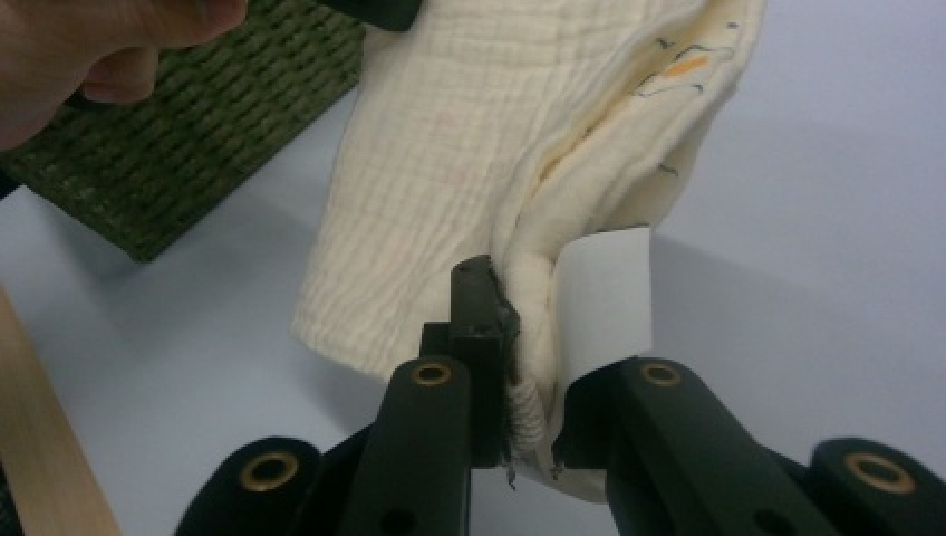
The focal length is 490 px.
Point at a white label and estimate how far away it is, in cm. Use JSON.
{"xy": [603, 302], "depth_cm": 7.9}
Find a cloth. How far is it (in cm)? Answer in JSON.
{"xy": [447, 144], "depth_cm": 15.0}
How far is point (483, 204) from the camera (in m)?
0.133
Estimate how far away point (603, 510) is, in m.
0.167
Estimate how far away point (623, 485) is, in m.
0.069
